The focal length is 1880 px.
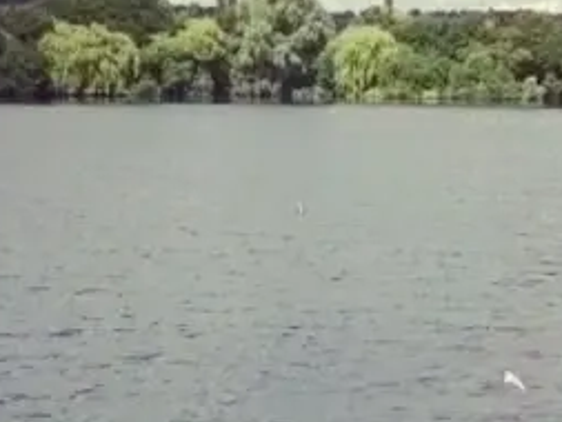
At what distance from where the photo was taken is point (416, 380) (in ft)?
137

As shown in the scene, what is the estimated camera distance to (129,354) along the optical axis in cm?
4501

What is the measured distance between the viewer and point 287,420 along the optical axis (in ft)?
123

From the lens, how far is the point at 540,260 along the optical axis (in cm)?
6496

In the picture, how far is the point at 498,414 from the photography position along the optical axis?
3825 cm

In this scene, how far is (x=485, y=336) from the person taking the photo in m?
48.0

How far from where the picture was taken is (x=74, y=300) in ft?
176

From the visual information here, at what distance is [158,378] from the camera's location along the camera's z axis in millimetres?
41843

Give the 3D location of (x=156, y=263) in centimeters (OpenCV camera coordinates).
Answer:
(-416, 175, 6333)

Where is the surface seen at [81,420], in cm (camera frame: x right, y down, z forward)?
(-393, 414, 3724)

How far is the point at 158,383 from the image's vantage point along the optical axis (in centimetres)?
4131
